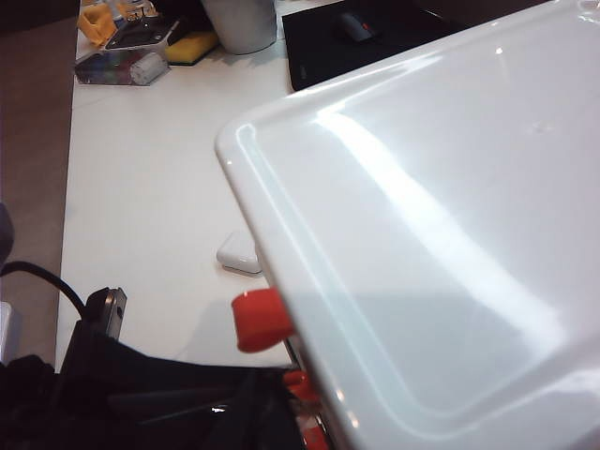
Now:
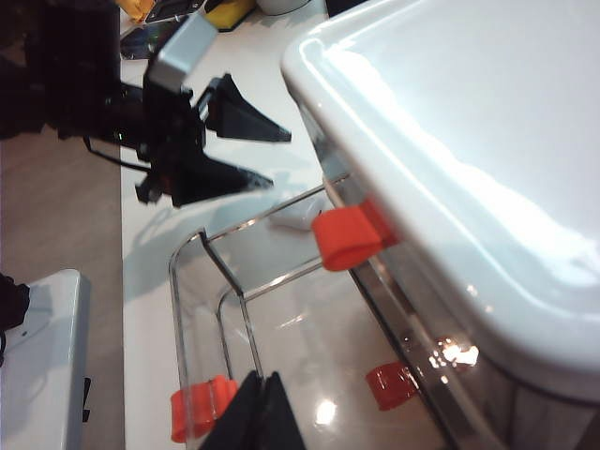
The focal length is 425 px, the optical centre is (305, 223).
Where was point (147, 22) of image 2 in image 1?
[107, 48]
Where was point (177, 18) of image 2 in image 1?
[138, 48]
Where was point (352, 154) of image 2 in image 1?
[267, 249]
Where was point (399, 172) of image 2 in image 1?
[304, 276]
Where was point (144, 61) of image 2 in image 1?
[102, 86]
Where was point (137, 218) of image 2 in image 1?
[77, 250]
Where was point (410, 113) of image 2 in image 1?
[322, 213]
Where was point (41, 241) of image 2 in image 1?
out of view
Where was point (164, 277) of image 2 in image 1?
hidden
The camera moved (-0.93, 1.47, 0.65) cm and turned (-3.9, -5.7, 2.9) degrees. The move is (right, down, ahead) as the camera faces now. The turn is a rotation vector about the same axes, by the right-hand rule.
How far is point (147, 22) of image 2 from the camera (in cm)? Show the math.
In image 1: (107, 48)
Lens distortion: small
Without the rotation = (107, 48) rotated by (3.9, 5.7, -2.9) degrees = (142, 31)
Shift in y = 31 - 22 = 9 px, too small to triangulate
Depth by eye ≈ 93.5 cm
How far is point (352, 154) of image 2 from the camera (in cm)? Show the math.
In image 1: (267, 249)
Lens distortion: small
Without the rotation = (267, 249) rotated by (3.9, 5.7, -2.9) degrees = (310, 221)
Shift in y = 221 - 154 = 67 px
Pixels from centre = 221 - 223 = -2 px
Depth = (focal length · move down - pixels from centre · move ahead) / shift = (425 · 1.47 - (-2) · 0.65) / 67 = (624.75 - (-1.3)) / 67 = 626.05 / 67 = 9.3 cm
